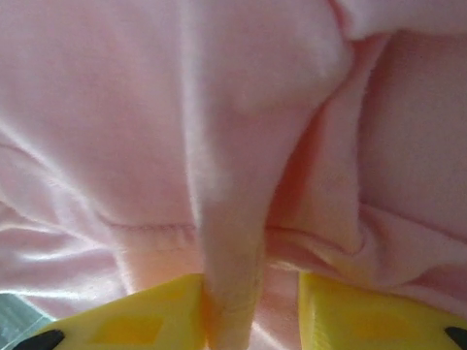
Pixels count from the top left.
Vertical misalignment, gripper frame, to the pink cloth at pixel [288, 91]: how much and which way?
up 51 millimetres

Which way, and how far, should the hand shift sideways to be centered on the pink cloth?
right 6 millimetres

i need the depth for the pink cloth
70 millimetres

